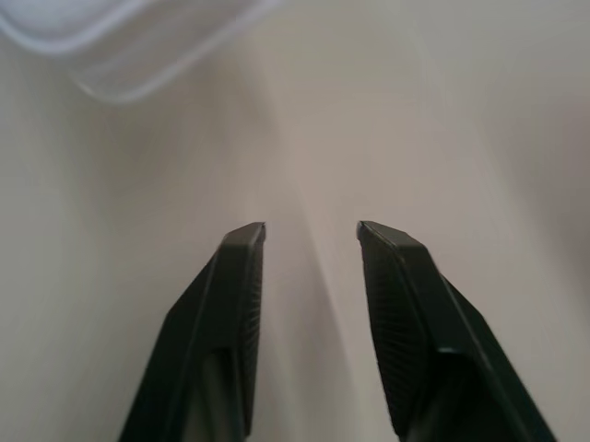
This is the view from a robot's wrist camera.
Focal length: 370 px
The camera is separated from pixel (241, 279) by 7 cm.
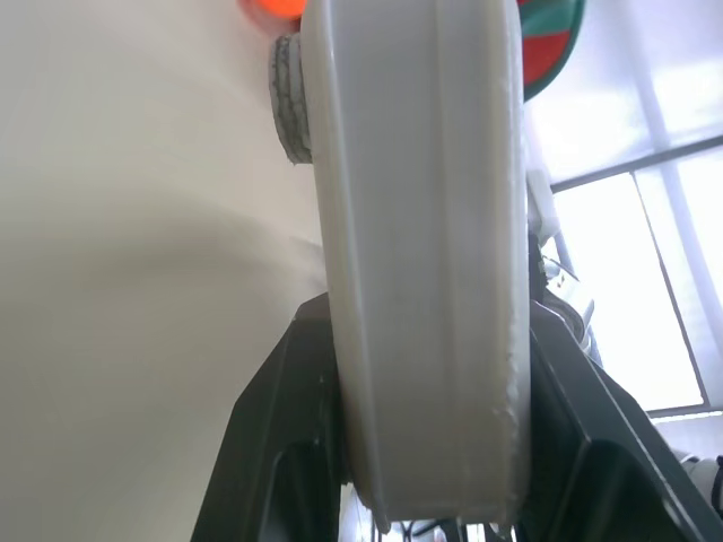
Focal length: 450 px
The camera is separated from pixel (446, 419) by 6 cm.
